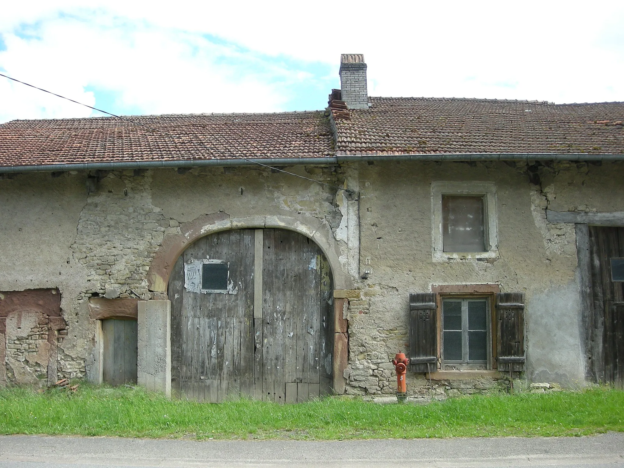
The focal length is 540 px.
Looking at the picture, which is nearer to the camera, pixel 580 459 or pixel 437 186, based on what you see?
pixel 580 459

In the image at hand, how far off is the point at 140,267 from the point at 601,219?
709cm

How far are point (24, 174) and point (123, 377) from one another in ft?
11.5

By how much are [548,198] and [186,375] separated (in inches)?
243

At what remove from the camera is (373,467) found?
505cm

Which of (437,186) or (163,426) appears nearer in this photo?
(163,426)

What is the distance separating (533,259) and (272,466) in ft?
16.8

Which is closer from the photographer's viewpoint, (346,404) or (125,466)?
(125,466)

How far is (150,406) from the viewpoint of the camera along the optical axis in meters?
7.17

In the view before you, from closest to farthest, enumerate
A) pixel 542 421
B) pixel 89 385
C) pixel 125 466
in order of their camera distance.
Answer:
pixel 125 466 → pixel 542 421 → pixel 89 385

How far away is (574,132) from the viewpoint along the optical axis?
8844 millimetres

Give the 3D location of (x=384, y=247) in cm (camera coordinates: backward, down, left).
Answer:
(-812, 20, -110)

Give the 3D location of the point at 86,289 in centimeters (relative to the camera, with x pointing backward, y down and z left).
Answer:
(-824, 85, 345)

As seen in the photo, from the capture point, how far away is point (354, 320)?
8008mm

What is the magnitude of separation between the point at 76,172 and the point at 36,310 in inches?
86.8

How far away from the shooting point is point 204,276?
841 cm

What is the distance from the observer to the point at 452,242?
832cm

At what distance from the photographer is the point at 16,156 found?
27.6 ft

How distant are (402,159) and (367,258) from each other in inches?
60.7

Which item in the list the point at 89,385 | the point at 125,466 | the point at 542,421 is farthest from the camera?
the point at 89,385

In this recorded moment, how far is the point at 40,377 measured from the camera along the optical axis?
821cm

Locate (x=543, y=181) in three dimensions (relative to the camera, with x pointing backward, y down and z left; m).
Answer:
(-8.27, -0.80, -3.55)

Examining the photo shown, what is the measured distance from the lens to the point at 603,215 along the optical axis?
8250mm
